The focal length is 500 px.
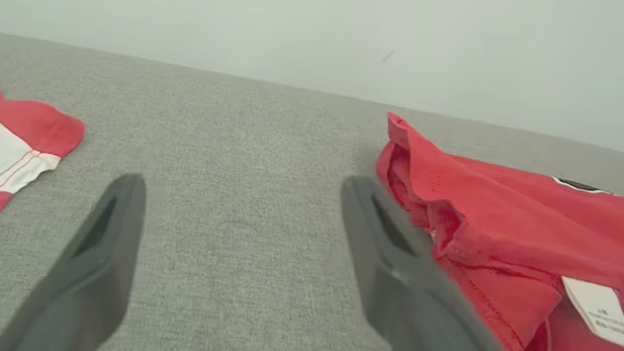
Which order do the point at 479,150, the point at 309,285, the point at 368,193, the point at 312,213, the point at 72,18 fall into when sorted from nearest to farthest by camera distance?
1. the point at 368,193
2. the point at 309,285
3. the point at 312,213
4. the point at 479,150
5. the point at 72,18

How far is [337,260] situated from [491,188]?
96mm

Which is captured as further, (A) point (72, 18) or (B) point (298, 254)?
(A) point (72, 18)

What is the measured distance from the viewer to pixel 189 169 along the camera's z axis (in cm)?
30.0

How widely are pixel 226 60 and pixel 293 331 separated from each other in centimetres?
49.1

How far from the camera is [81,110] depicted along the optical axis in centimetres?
32.4

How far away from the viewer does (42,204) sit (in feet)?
0.787

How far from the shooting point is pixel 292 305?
9.40 inches

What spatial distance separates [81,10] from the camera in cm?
58.2

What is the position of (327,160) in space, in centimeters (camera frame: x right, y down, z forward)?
(1.0, -1.1, 35.6)

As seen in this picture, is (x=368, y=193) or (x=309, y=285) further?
(x=309, y=285)

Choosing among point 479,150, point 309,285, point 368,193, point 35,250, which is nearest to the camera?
point 368,193

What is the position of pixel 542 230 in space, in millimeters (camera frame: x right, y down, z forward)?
(124, 30, 287)

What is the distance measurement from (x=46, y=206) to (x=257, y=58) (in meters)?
0.458

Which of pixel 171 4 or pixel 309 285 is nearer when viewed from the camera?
pixel 309 285

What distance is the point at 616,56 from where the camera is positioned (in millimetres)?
743

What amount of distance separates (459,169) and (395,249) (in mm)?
215

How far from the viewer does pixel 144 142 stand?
31.1 centimetres

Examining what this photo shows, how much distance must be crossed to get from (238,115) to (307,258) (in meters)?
0.158

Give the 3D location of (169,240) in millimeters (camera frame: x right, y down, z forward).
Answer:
(-74, 34, 247)

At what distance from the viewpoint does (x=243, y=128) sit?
362mm

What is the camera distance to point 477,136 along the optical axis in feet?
1.618

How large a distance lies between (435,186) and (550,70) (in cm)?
54.9
